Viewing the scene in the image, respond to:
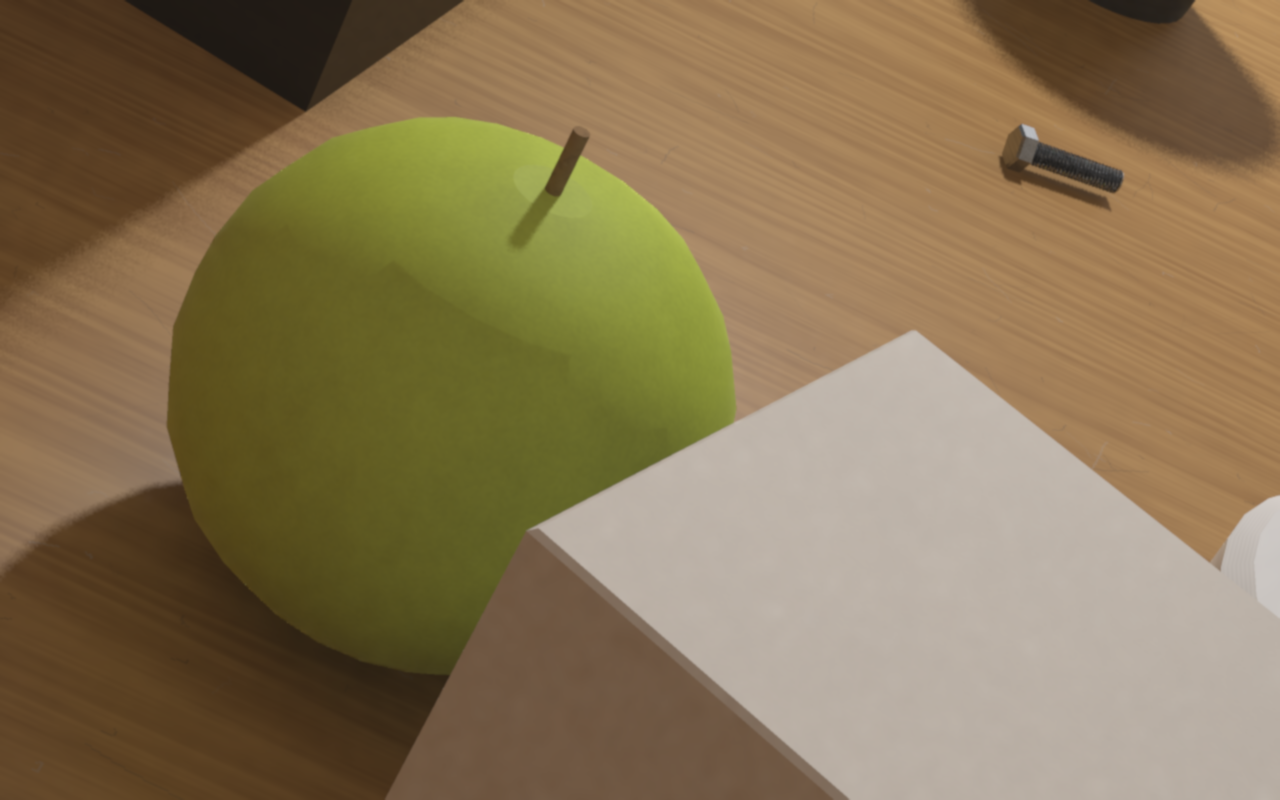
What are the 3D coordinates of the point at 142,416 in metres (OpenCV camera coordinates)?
(-0.077, 0.003, 0.411)

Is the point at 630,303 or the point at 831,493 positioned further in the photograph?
the point at 630,303

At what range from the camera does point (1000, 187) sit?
23.75 inches

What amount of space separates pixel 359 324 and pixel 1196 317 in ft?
0.97

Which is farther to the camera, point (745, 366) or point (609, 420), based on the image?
point (745, 366)

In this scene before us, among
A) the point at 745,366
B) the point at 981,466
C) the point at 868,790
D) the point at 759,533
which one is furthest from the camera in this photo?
the point at 745,366

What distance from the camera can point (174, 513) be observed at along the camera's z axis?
397mm

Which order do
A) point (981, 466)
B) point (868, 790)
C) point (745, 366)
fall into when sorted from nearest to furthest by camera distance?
point (868, 790)
point (981, 466)
point (745, 366)

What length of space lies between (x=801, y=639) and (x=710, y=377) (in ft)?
0.25

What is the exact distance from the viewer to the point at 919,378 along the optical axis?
0.35 m

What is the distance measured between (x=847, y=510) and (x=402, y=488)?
0.06 meters

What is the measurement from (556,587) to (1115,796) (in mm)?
68

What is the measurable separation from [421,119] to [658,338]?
0.164ft

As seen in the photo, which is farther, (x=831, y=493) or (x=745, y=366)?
(x=745, y=366)

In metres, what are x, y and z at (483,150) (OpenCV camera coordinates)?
(-0.022, -0.035, 0.366)

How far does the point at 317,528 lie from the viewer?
0.35 m

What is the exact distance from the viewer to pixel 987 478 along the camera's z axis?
341 mm

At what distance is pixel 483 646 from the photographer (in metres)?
0.30

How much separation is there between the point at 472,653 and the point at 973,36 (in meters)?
0.40

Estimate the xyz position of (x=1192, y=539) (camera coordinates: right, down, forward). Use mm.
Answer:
(108, 27, 517)

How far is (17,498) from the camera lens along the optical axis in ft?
1.26

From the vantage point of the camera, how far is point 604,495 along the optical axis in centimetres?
30.3

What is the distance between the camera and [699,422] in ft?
1.19
